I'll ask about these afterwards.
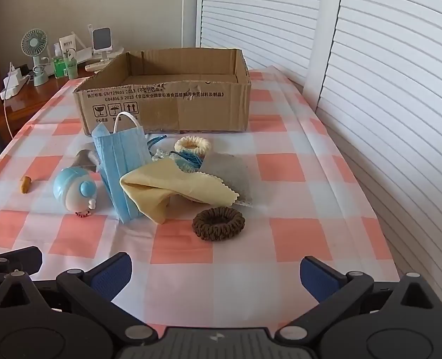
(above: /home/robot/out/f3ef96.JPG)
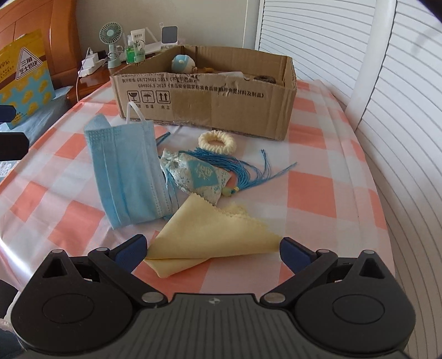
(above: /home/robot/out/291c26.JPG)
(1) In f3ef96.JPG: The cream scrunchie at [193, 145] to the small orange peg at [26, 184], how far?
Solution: 23.8 centimetres
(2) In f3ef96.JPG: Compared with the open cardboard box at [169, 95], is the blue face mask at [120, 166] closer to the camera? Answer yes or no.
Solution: Yes
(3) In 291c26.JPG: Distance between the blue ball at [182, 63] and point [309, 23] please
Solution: 45.0 centimetres
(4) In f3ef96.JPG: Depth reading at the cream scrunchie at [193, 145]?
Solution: 35.3 centimetres
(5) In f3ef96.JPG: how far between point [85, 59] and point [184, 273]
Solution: 93.9 centimetres
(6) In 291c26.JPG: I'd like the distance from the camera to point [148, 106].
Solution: 26.9 centimetres
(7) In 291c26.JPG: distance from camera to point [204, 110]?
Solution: 25.6 centimetres
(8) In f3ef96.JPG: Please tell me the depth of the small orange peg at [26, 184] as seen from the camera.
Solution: 27.9 centimetres
